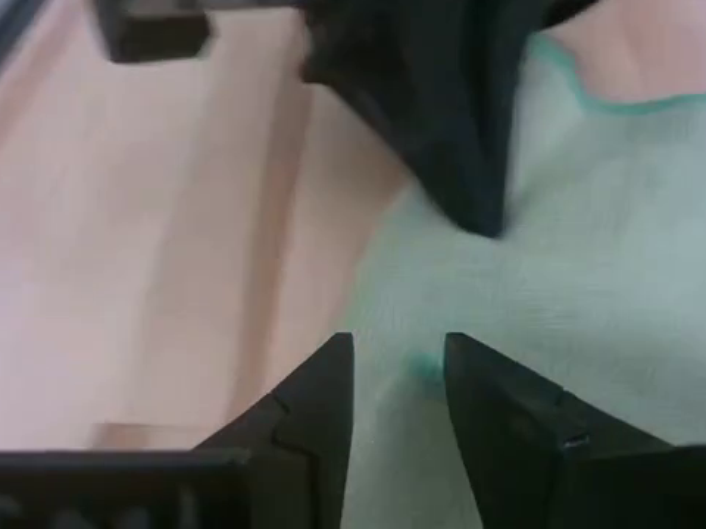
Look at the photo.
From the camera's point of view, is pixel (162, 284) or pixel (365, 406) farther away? pixel (162, 284)
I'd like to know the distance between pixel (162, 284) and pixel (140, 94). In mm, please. 95
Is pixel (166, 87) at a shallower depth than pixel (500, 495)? No.
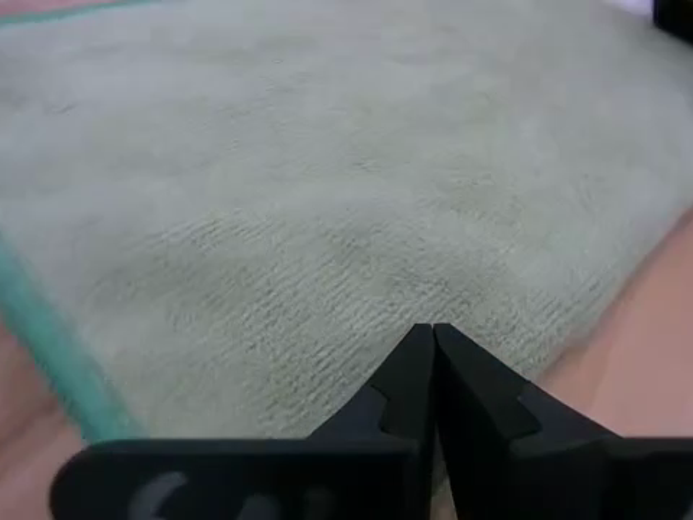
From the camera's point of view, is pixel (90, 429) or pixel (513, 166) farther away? pixel (513, 166)
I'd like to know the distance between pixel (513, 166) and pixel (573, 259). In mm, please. 36
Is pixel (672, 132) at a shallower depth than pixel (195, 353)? No.
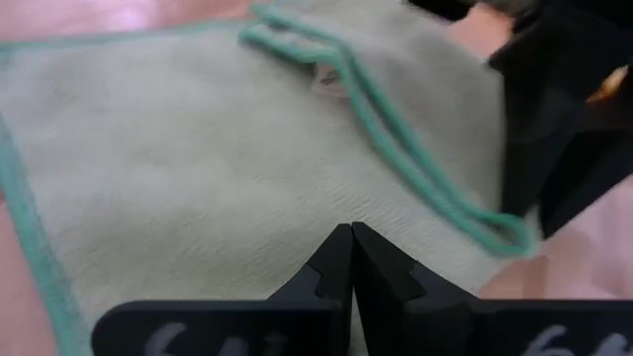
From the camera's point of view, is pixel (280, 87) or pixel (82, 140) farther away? pixel (280, 87)
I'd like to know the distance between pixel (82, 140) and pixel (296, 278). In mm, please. 116
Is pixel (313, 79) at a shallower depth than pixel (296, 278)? No.
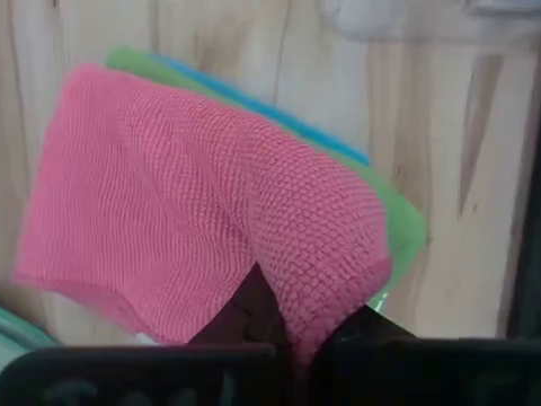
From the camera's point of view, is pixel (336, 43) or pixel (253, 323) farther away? pixel (336, 43)
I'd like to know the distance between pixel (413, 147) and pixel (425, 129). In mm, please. 14
